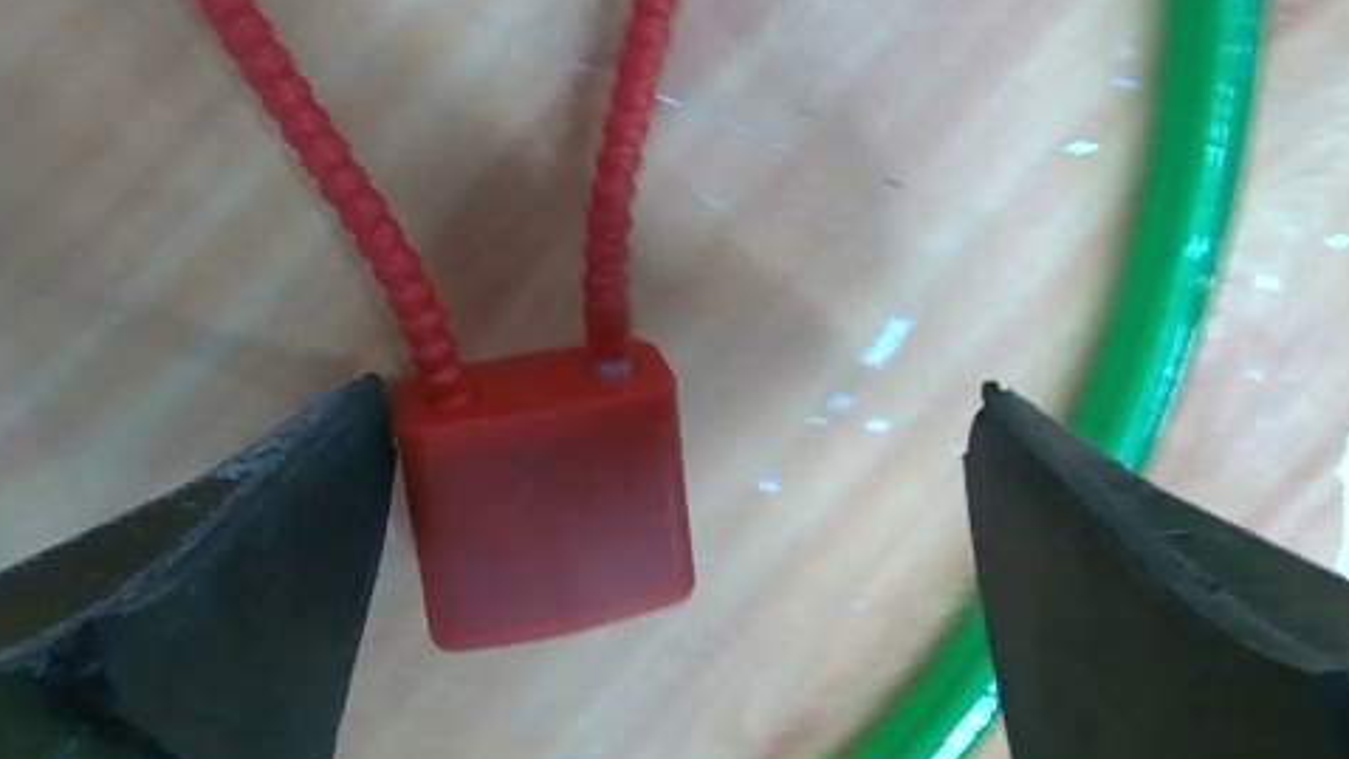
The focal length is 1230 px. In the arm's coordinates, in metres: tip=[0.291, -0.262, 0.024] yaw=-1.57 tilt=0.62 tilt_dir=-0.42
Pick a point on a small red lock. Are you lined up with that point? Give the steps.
Small red lock: at (540, 461)
Spot straight below the gripper: (679, 410)
Offset right in the image ≈ -0.017 m
Offset up in the image ≈ -0.003 m
Image right, in the arm's axes = (cos(yaw), sin(yaw)) = (cos(-1.57), sin(-1.57)) = (0.001, -1.000)
Image up, in the arm's axes = (-sin(yaw), cos(yaw)) = (1.000, 0.001)
Move = offset right × image right + offset up × image up = -0.017 × (0.001, -1.000) + (-0.003) × (1.000, 0.001) = (-0.003, 0.017) m
Goal = tip + move = (0.291, -0.262) + (-0.003, 0.017) = (0.288, -0.245) m
Length of the move = √((-0.003)² + 0.017²) = 0.017 m
Lined up (within 0.02 m)? 0.017 < 0.02, so yes
